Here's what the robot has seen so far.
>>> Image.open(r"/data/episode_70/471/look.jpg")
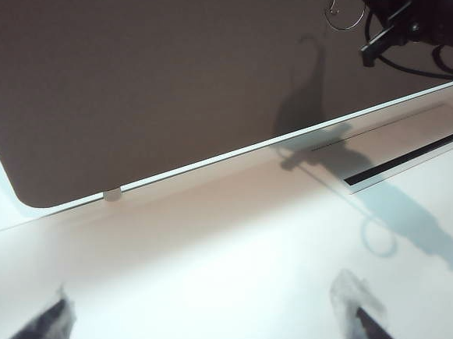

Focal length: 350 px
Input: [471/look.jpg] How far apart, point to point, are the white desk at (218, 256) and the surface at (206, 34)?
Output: 0.254 metres
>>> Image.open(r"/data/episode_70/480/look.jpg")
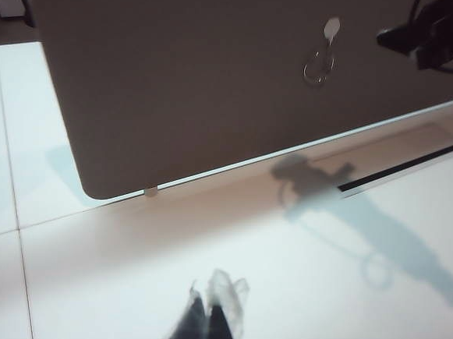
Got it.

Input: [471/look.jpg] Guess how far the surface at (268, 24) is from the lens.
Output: 0.418 metres
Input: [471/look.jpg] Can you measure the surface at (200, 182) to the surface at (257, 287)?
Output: 0.180 metres
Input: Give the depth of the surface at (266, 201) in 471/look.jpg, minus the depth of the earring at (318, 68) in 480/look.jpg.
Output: -0.085 metres
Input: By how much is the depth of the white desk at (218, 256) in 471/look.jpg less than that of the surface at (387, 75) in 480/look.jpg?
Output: 0.255 metres
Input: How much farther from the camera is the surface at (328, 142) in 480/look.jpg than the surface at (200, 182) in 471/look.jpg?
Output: 0.246 metres
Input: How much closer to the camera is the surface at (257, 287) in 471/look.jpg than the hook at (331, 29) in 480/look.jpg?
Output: 0.146 metres
